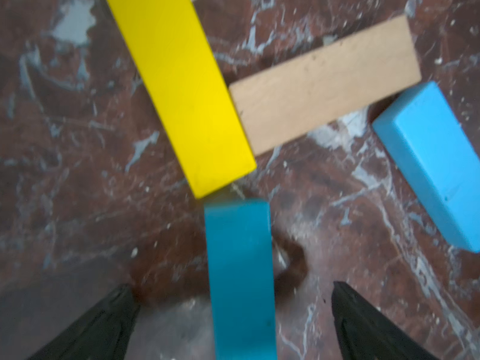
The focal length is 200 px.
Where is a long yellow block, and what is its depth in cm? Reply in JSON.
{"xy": [159, 25], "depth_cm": 7.9}
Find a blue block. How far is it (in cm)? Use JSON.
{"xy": [239, 240], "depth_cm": 9.0}
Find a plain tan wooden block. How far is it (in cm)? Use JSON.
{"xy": [309, 90], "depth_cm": 9.0}
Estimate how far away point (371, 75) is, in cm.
9.4
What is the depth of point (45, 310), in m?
0.09
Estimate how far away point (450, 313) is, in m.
0.13
